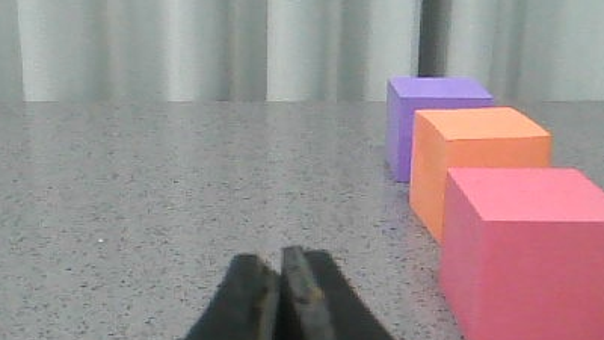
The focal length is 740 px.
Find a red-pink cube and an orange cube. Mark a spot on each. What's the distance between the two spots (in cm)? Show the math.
Red-pink cube: pixel (539, 245), depth ≈ 28.8 cm
Orange cube: pixel (462, 136), depth ≈ 38.8 cm
Offset in the image plane ≈ 4.2 cm
Depth offset = 38.8 - 28.8 = 10.0 cm
Total distance = √(offset in the image plane² + depth offset²) = √(4.2² + 10.0²) = 10.8 cm
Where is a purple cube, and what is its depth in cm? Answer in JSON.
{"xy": [408, 91], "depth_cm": 49.7}
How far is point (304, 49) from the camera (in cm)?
70.9
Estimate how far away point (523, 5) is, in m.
0.737
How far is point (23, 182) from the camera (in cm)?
49.5
